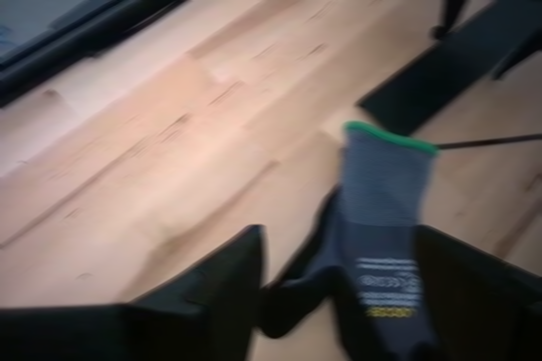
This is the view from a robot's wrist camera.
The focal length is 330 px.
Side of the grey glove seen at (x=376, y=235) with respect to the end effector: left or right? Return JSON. {"answer": "right"}
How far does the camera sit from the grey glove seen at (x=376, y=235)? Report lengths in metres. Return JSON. {"answer_m": 0.234}
